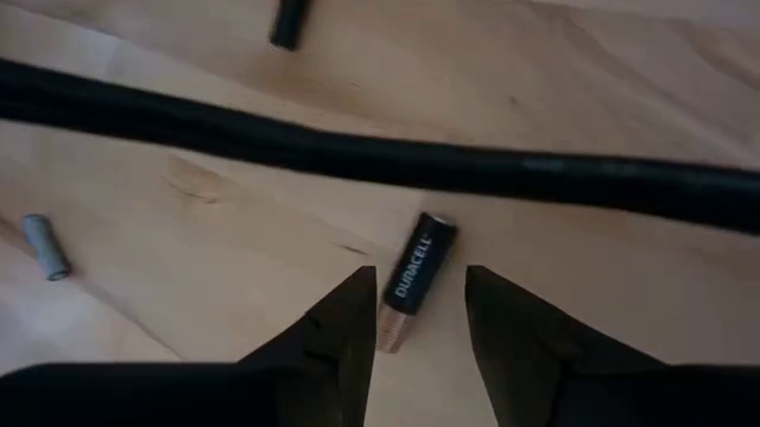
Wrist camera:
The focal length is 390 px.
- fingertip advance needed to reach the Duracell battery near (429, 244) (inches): 0.6
